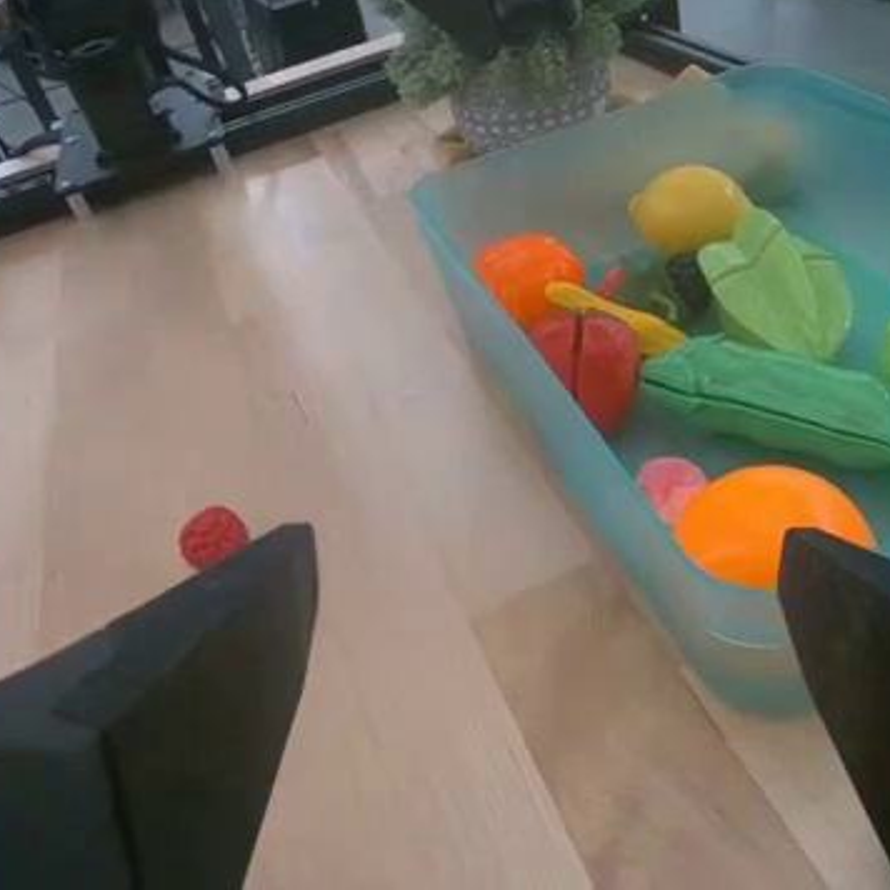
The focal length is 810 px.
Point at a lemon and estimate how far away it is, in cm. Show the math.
Location: (688, 211)
Opposite edges: (653, 245), (723, 174)
Size in pixels = √((723 - 653)² + (245 - 174)²) = 100 px
Actual size ≈ 4.2 cm
Depth = focal length × actual size / size in pixels = 810 × 4.2 / 100 = 34.0 cm
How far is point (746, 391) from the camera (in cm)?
27.3
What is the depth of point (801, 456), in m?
0.282
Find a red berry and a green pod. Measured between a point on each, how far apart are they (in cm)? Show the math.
Red berry: pixel (216, 531), depth ≈ 28.6 cm
Green pod: pixel (821, 411), depth ≈ 26.1 cm
Gap across the image ≈ 20.8 cm
Depth gap = 28.6 - 26.1 = 2.5 cm
Distance = √(gap across the image² + depth gap²) = √(20.8² + 2.5²) = 20.9 cm
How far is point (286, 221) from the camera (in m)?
0.521
